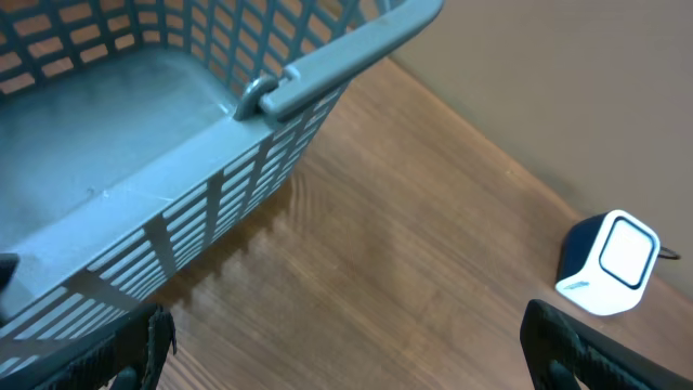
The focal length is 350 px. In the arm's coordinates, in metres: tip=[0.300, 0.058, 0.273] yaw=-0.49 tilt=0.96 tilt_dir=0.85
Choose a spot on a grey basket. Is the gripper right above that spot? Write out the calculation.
Grey basket: at (169, 95)
Spot straight below the gripper: (250, 357)
Gap right in the image ~ -0.128 m
Gap up in the image ~ 0.266 m
Image right, in the arm's axes = (cos(yaw), sin(yaw)) = (cos(-0.49), sin(-0.49)) = (0.882, -0.471)
Image up, in the arm's axes = (-sin(yaw), cos(yaw)) = (0.471, 0.882)
Move = gap right * image right + gap up * image up = -0.128 * (0.882, -0.471) + 0.266 * (0.471, 0.882) = (0.012, 0.295) m
Goal = tip + move = (0.300, 0.058) + (0.012, 0.295) = (0.312, 0.353) m
Length of the move = sqrt(0.012**2 + 0.295**2) = 0.295 m
Lined up (within 0.02 m)? 0.295 >= 0.02, so no
